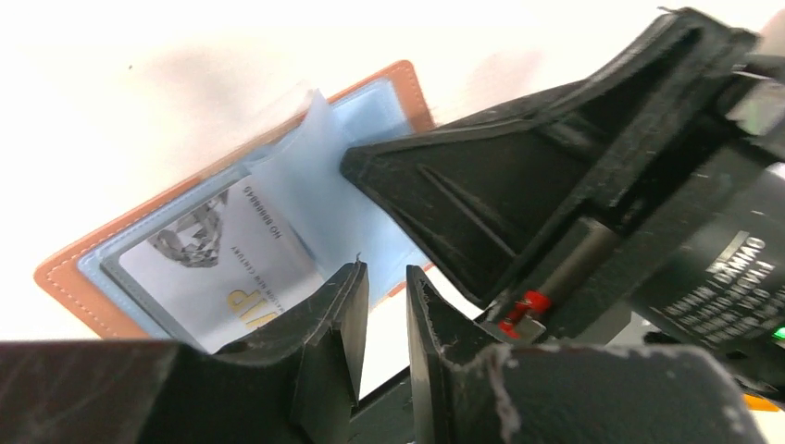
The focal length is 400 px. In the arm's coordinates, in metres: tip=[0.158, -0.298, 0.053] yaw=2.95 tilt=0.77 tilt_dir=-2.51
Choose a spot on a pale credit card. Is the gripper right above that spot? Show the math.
Pale credit card: at (224, 268)
Spot straight below the gripper: (338, 236)
Error right in the image ~ -0.049 m
Error up in the image ~ -0.004 m
Image right, in the arm's axes = (cos(yaw), sin(yaw)) = (cos(2.95), sin(2.95)) = (-0.982, 0.190)
Image up, in the arm's axes = (-sin(yaw), cos(yaw)) = (-0.190, -0.982)
Move = error right * image right + error up * image up = -0.049 * (-0.982, 0.190) + (-0.004) * (-0.190, -0.982) = (0.049, -0.005) m
Target = tip + move = (0.158, -0.298) + (0.049, -0.005) = (0.207, -0.303) m
Length of the move = sqrt(0.049**2 + (-0.005)**2) = 0.049 m
Lined up (within 0.02 m)? 0.049 >= 0.02, so no
